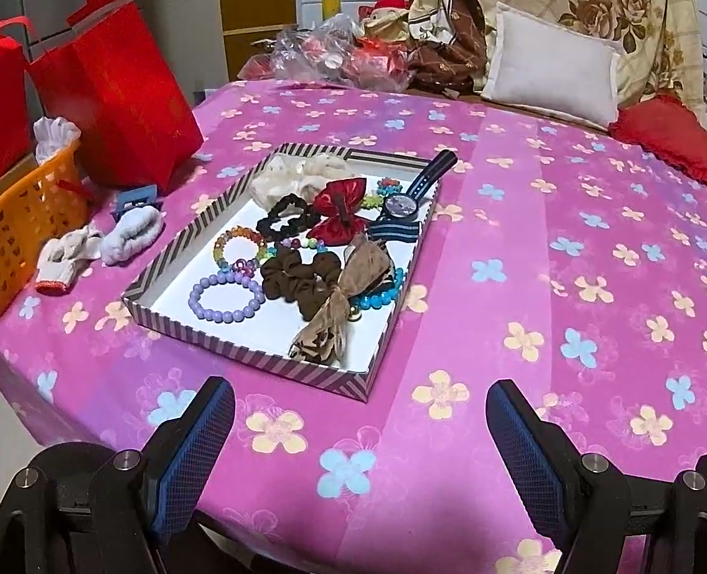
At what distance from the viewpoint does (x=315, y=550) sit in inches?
7.43

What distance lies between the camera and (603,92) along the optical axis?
0.825m

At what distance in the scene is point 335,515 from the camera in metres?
0.205

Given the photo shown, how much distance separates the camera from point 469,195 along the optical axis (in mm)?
472

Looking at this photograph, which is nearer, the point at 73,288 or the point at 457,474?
the point at 457,474

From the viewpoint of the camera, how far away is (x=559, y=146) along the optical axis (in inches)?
24.48

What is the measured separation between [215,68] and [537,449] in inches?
70.19

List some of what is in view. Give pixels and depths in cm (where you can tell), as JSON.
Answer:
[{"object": "jewelry", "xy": [228, 297], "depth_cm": 34.2}, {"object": "tray", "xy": [216, 333]}]

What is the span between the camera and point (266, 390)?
0.273 metres

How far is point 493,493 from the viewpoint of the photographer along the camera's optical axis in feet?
0.685

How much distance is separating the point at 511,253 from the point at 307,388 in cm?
25.7

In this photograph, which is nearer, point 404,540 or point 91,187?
point 404,540

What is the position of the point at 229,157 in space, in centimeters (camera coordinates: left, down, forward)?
(20.2, -21.1, 57.9)

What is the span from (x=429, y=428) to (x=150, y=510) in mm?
214

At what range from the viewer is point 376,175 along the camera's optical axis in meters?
0.500

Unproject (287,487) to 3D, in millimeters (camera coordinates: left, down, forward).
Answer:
(43, 128, 218)

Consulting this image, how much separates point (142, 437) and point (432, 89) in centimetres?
105.5

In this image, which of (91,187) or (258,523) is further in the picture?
(91,187)
